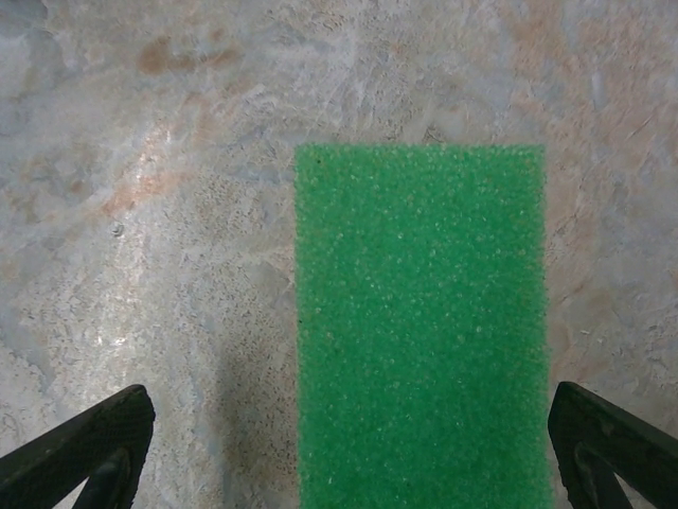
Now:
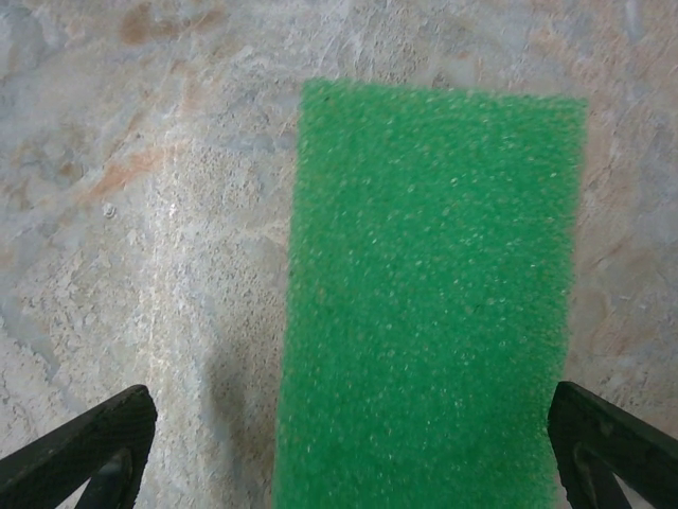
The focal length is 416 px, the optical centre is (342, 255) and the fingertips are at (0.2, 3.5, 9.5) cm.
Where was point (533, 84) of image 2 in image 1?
[512, 138]
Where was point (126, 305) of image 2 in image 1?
[127, 321]
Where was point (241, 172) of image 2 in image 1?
[246, 200]
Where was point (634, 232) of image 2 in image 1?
[593, 274]
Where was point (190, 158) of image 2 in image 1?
[198, 184]
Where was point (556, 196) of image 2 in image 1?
[526, 230]
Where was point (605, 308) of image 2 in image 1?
[568, 340]
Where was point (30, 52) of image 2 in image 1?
[48, 73]
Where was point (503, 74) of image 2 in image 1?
[488, 128]
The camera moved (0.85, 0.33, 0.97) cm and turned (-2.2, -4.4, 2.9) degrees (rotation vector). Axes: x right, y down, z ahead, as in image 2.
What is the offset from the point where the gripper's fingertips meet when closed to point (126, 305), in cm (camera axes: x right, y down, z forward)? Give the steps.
In image 1: (127, 321)
Lens distortion: small
Without the rotation = (127, 321) rotated by (2.2, 4.4, -2.9) degrees = (170, 312)
Shift in x = 170 − 126 = 44 px
Pixels from centre = 170 − 342 = -172 px
Depth = (focal length × move right − pixels from centre × move ahead) ÷ shift = (416 × 0.85 − (-172) × 0.97) ÷ 44 = (353.6 − (-166.84)) ÷ 44 = 520.44 ÷ 44 = 11.8 cm
Right of the camera = (x − centre x) × depth ÷ focal length = (126 − 342) × 11.8 ÷ 416 = -6.1 cm
Down from the camera = (y − centre y) × depth ÷ focal length = (305 − 255) × 11.8 ÷ 416 = 1.4 cm
From the fingertips = (right, down, depth) − fingertips = (-6.1, 1.4, 11.8) − (0.2, 3.5, 9.5) = (-6.3, -2.1, 2.3) cm
Between the fingers? no
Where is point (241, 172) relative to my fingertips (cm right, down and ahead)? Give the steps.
In image 1: (246, 200)
Lens distortion: small
Without the rotation = (246, 200) rotated by (2.2, 4.4, -2.9) degrees = (276, 189)
Shift in x = 276 − 241 = 35 px
Pixels from centre = 276 − 342 = -66 px
Depth = (focal length × move right − pixels from centre × move ahead) ÷ shift = (416 × 0.85 − (-66) × 0.97) ÷ 35 = (353.6 − (-64.02)) ÷ 35 = 417.62 ÷ 35 = 11.9 cm
Right of the camera = (x − centre x) × depth ÷ focal length = (241 − 342) × 11.9 ÷ 416 = -2.9 cm
Down from the camera = (y − centre y) × depth ÷ focal length = (172 − 255) × 11.9 ÷ 416 = -2.4 cm
From the fingertips = (right, down, depth) − fingertips = (-2.9, -2.4, 11.9) − (0.2, 3.5, 9.5) = (-3.1, -5.9, 2.4) cm
Between the fingers? no
